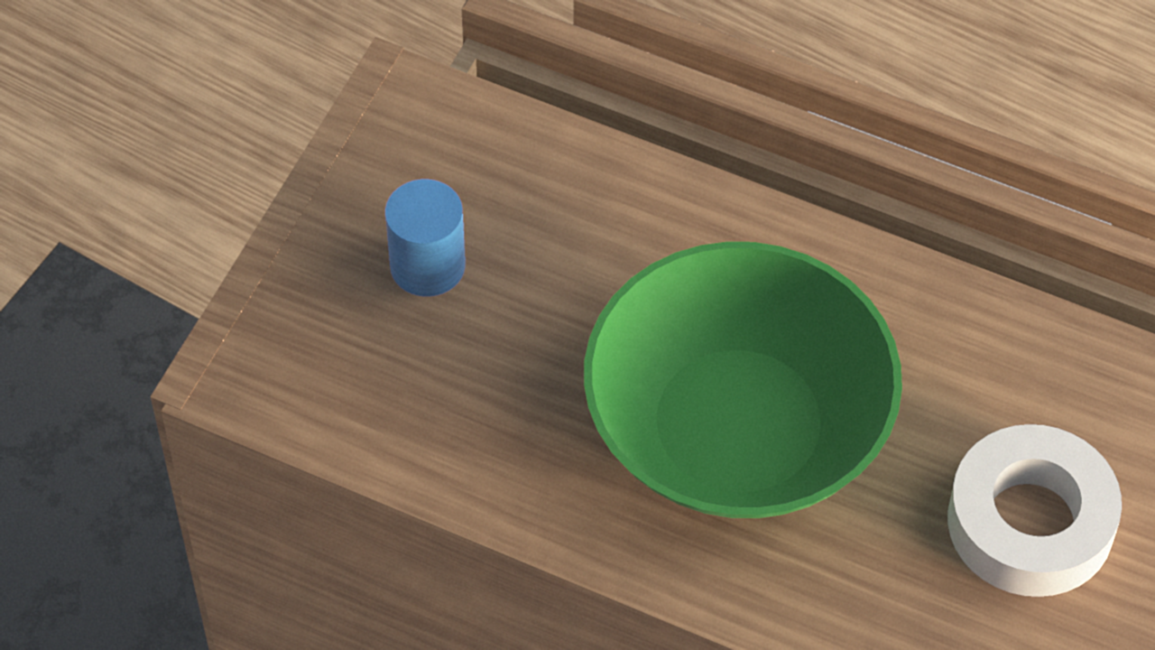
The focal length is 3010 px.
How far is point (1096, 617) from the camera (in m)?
1.082
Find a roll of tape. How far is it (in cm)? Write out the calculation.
Pixel: (1051, 470)
Edge pixels: (1015, 593), (1053, 428)
Apparent size = √((1053 − 1015)² + (593 − 428)²) = 169 px
Actual size ≈ 6.4 cm
Depth = focal length × actual size ÷ apparent size = 3010 × 6.4 ÷ 169 = 114.0 cm
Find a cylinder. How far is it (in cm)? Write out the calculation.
Pixel: (425, 237)
Edge pixels: (422, 179), (428, 296)
Apparent size = √((428 − 422)² + (296 − 179)²) = 117 px
Actual size ≈ 4.6 cm
Depth = focal length × actual size ÷ apparent size = 3010 × 4.6 ÷ 117 = 118.3 cm
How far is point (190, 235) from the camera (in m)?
2.883
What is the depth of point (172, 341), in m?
1.877
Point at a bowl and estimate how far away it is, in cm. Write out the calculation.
Pixel: (743, 379)
Edge pixels: (584, 379), (901, 379)
Apparent size = 901 − 584 = 317 px
Actual size ≈ 11.5 cm
Depth = focal length × actual size ÷ apparent size = 3010 × 11.5 ÷ 317 = 109.2 cm
